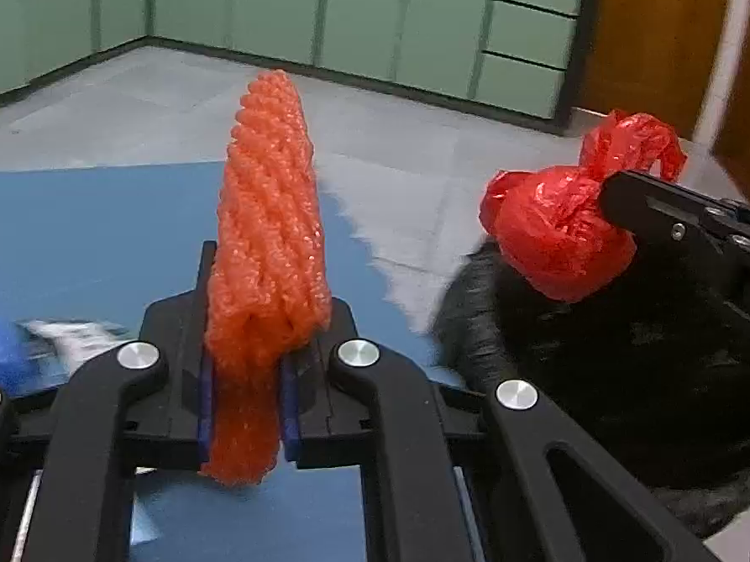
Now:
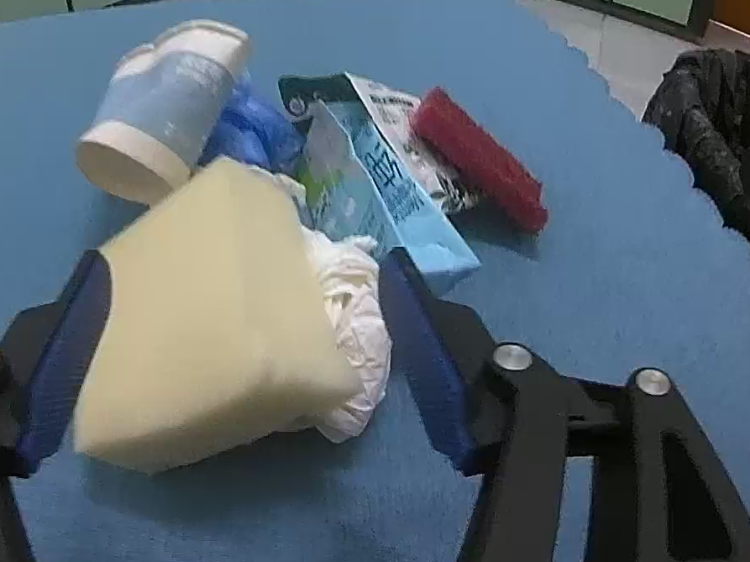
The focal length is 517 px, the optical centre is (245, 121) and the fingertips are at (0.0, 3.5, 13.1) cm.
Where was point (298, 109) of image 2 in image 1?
[34, 348]
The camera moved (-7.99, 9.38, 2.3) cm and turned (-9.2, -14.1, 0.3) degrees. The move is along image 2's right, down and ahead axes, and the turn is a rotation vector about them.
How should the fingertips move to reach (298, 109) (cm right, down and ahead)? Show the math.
In image 1: (34, 348)
Lens distortion: too large to triangulate
Estimated depth ≈ 27.7 cm
Right of the camera = (x - centre x) · depth / focal length = (298 - 245) · 27.7 / 517 = 2.8 cm
Down from the camera = (y - centre y) · depth / focal length = (109 - 121) · 27.7 / 517 = -0.6 cm
Offset = (right, down, depth) - fingertips = (2.8, -0.6, 27.7) - (0.0, 3.5, 13.1) = (2.8, -4.1, 14.6) cm
If I closed now, would that point be between the fingertips? no
